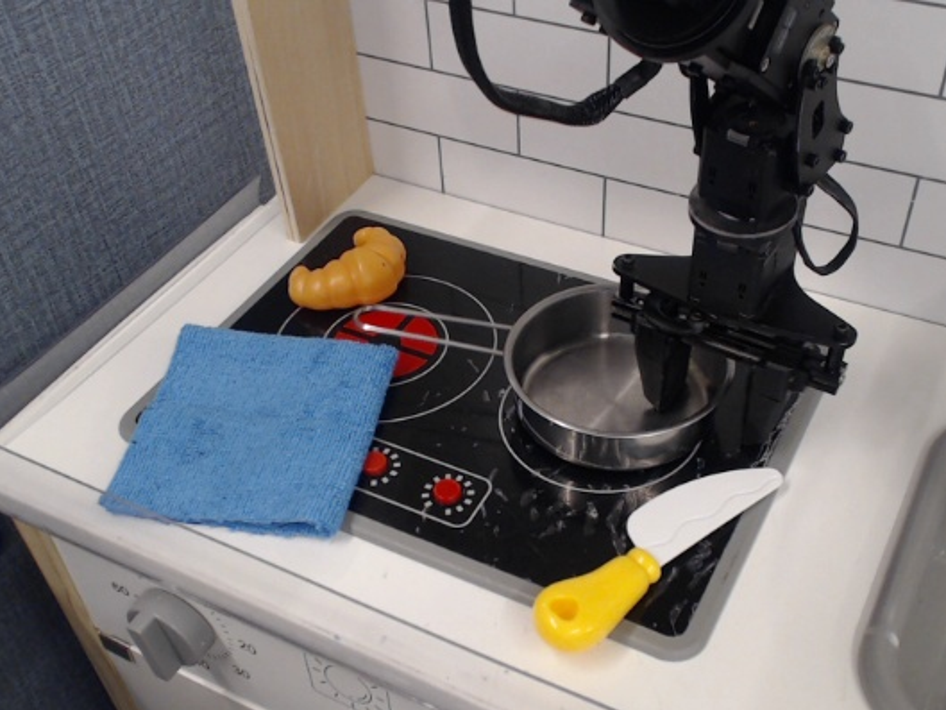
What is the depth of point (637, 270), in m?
0.45
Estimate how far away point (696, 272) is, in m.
0.42
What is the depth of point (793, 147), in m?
0.36
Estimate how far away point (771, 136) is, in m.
0.37
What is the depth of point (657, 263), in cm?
45.2
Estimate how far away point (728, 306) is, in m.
0.42
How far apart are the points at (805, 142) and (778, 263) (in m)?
0.07
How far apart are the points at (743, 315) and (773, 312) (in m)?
0.01
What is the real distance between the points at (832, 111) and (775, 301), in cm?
8.4
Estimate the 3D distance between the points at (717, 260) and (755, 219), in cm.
2.7
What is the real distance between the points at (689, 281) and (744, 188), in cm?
6.5
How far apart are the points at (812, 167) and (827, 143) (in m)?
0.01
